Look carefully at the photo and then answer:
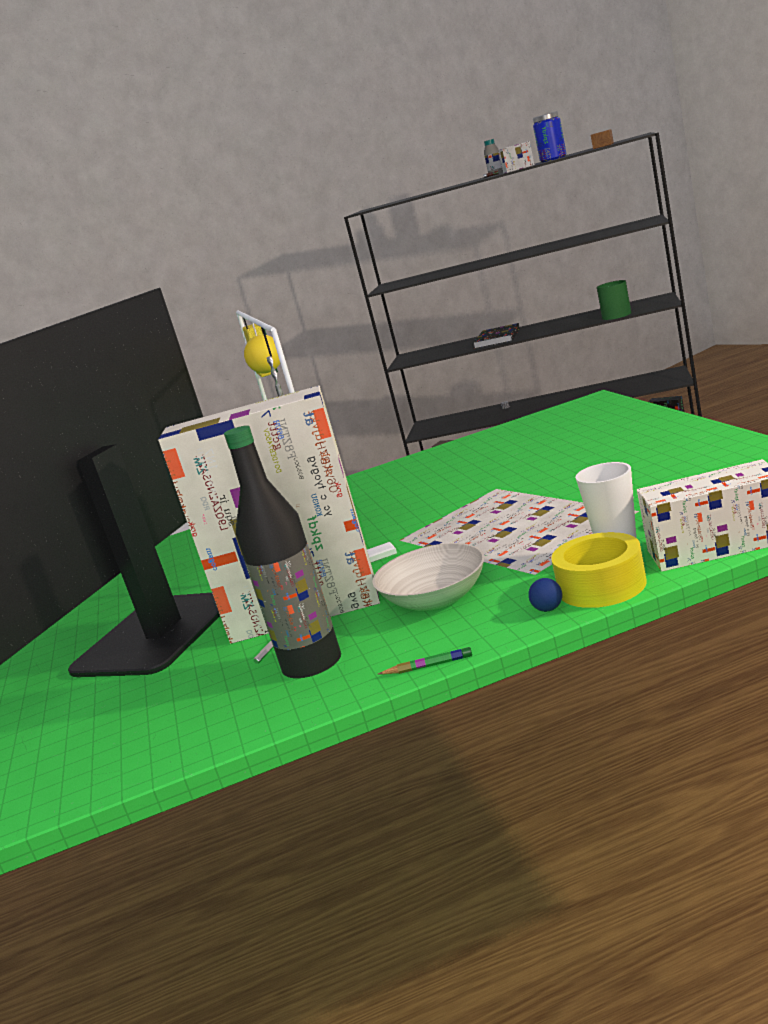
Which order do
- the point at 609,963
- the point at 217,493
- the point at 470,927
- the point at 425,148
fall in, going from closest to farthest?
1. the point at 217,493
2. the point at 609,963
3. the point at 470,927
4. the point at 425,148

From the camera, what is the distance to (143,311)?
1396mm

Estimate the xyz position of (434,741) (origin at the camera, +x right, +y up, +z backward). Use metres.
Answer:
(0.119, -0.540, -2.217)

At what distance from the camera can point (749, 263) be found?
4.607 metres

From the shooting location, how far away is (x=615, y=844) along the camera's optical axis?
5.747 feet

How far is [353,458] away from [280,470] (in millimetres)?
2620

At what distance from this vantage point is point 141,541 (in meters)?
1.300

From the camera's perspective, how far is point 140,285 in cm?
323.0

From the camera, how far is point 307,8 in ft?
11.256

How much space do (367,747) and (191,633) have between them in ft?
3.501

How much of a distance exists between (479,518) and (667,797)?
777 mm

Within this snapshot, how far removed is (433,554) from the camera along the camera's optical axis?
1280 mm

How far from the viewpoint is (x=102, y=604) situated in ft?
5.030

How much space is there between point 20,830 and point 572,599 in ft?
2.137

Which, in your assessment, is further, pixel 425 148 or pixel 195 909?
pixel 425 148

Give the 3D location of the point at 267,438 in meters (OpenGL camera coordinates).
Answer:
(-0.145, 0.092, -1.176)

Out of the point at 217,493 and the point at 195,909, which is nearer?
the point at 217,493

